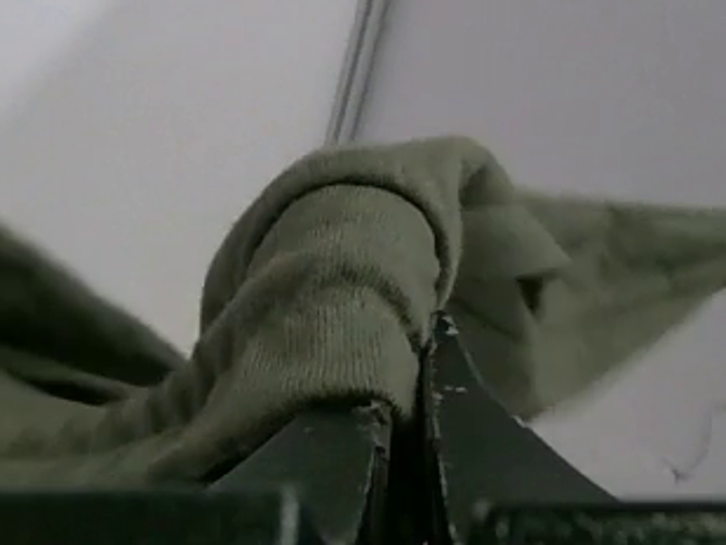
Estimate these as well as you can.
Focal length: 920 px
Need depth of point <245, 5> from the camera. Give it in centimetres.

97.0 cm

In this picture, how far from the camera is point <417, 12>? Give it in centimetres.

108.7 cm

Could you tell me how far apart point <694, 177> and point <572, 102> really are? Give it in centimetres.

15.8 cm

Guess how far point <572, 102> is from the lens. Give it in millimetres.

984 mm

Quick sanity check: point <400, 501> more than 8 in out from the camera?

No

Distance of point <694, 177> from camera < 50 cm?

No

